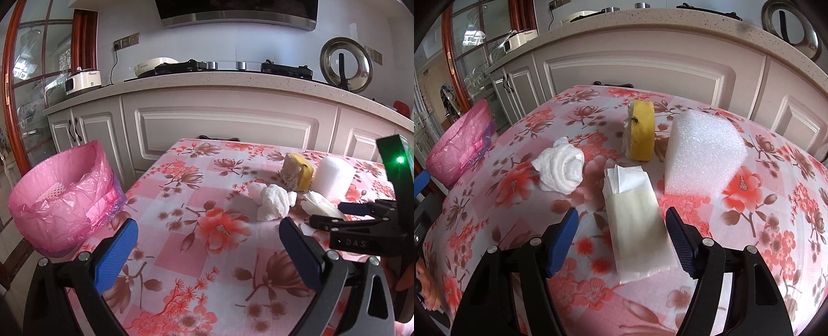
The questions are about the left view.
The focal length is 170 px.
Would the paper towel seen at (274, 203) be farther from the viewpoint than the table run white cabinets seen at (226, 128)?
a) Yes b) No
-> b) No
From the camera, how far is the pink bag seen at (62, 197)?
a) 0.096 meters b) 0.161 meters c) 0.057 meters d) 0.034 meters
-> b) 0.161 meters
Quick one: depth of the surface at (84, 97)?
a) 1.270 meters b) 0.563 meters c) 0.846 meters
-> b) 0.563 meters
